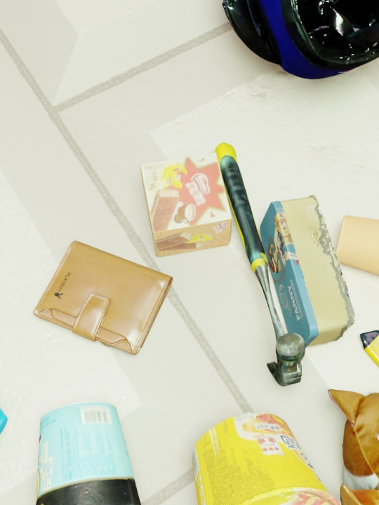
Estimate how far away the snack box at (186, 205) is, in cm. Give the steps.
Edge pixels: (180, 159), (196, 250)
Physical size parallel to the image plane ~ 11.3 cm
Size in the image = sqrt((196 - 180)**2 + (250 - 159)**2) = 92 px
Focal length ~ 640 px
Depth = focal length * physical size / size in the image = 640 * 11.3 / 92 = 78.6 cm
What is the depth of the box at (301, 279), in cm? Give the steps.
Edge pixels: (286, 200), (326, 342)
Physical size parallel to the image plane ~ 17.3 cm
Size in the image = sqrt((326 - 286)**2 + (342 - 200)**2) = 148 px
Depth = focal length * physical size / size in the image = 640 * 17.3 / 148 = 74.8 cm
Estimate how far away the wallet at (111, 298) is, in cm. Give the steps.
Edge pixels: (53, 275), (154, 320)
Physical size parallel to the image plane ~ 13.1 cm
Size in the image = sqrt((154 - 53)**2 + (320 - 275)**2) = 111 px
Depth = focal length * physical size / size in the image = 640 * 13.1 / 111 = 75.5 cm
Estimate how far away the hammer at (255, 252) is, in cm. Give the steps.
Edge pixels: (228, 143), (287, 386)
Physical size parallel to the image plane ~ 29.5 cm
Size in the image = sqrt((287 - 228)**2 + (386 - 143)**2) = 250 px
Depth = focal length * physical size / size in the image = 640 * 29.5 / 250 = 75.5 cm
